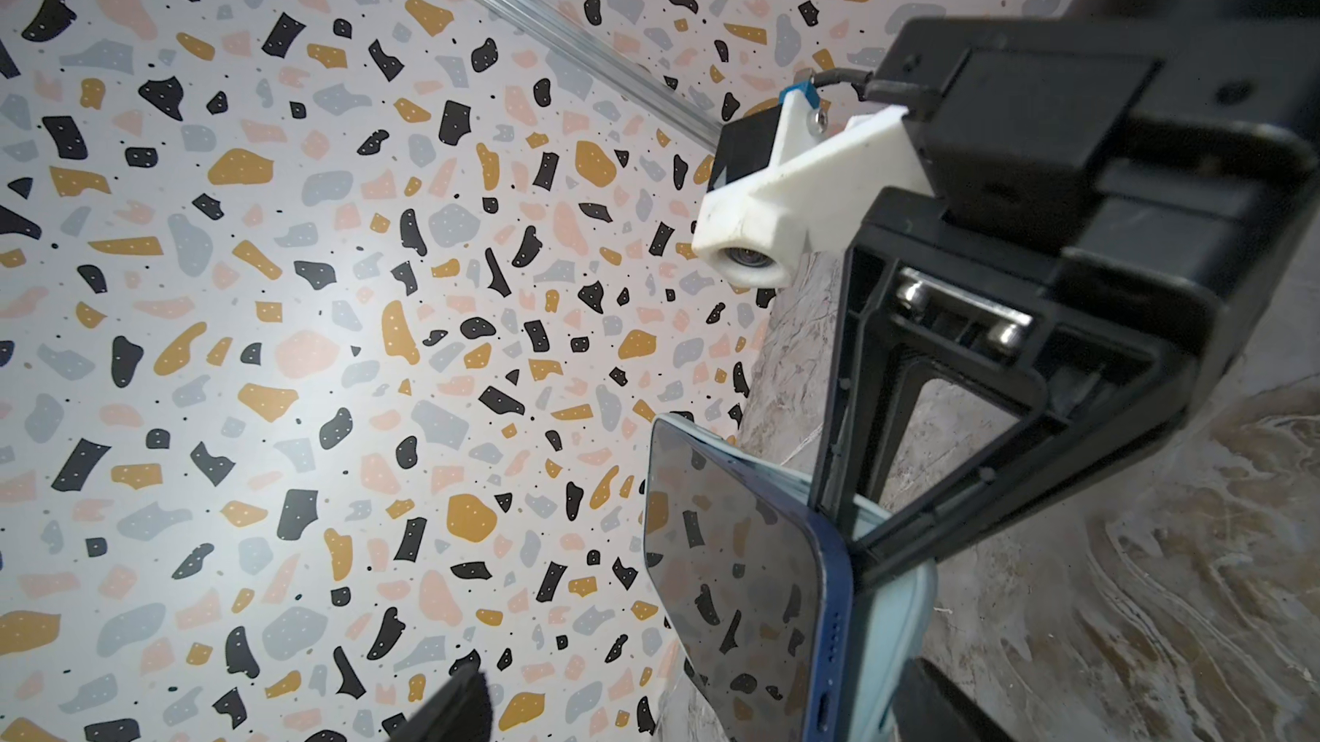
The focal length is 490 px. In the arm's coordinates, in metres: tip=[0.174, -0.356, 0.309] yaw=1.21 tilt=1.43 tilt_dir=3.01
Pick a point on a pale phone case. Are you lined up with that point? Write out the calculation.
Pale phone case: pixel (886, 637)
Where the gripper would land if lowered straight down: (822, 733)
Gap right in the image ≈ 0.018 m
Gap up in the image ≈ 0.015 m
Image right, in the arm's axes = (cos(yaw), sin(yaw)) = (cos(1.21), sin(1.21)) = (0.353, 0.936)
Image up, in the arm's axes = (-sin(yaw), cos(yaw)) = (-0.936, 0.353)
Move = gap right * image right + gap up * image up = 0.018 * (0.353, 0.936) + 0.015 * (-0.936, 0.353) = (-0.008, 0.022) m
Goal = tip + move = (0.174, -0.356) + (-0.008, 0.022) = (0.166, -0.334) m
Length of the move = sqrt((-0.008)^2 + 0.022^2) = 0.023 m
Lined up (within 0.02 m)? 0.023 >= 0.02, so no
